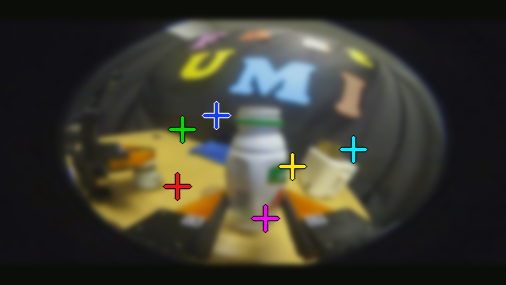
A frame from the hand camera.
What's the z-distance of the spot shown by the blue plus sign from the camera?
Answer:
Approximately 543 mm.
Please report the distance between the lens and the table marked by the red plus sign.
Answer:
Approximately 227 mm.
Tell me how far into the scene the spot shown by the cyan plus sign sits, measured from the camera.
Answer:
Approximately 421 mm.
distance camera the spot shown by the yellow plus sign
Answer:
Approximately 532 mm.
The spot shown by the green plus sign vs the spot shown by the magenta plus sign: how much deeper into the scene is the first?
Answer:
Approximately 505 mm.
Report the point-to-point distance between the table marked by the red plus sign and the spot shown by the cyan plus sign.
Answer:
Approximately 712 mm.
